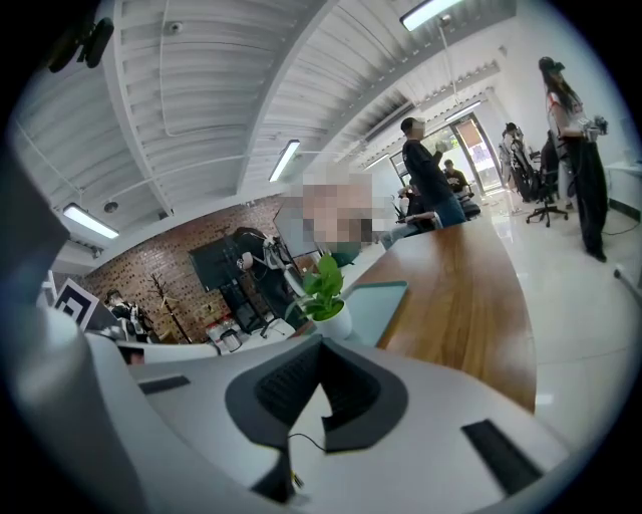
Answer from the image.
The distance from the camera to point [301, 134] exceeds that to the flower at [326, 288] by 2.15 m.
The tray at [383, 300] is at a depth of 0.46 m.
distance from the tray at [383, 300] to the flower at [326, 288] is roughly 0.23 m
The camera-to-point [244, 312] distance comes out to 2.68 m.
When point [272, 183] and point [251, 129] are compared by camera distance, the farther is point [272, 183].
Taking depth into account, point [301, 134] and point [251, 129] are 1.18 m apart.
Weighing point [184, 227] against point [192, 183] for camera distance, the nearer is point [192, 183].
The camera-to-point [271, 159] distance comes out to 2.87 m.
